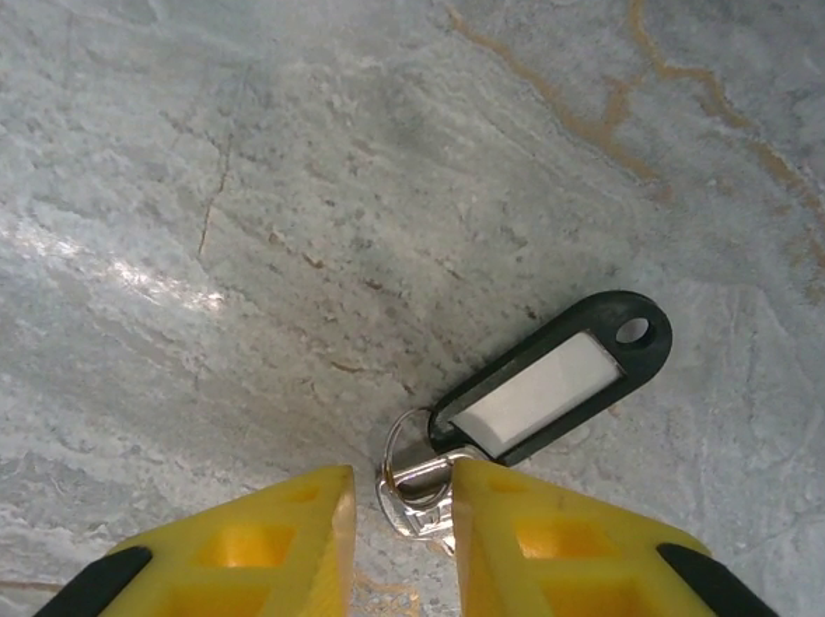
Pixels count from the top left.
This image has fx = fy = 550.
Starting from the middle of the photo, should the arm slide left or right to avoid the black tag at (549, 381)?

left

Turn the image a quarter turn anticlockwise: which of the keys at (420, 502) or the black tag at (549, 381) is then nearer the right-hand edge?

the keys

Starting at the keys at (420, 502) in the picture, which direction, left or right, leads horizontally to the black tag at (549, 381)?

right

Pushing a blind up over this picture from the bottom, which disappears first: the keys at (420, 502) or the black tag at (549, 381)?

the keys

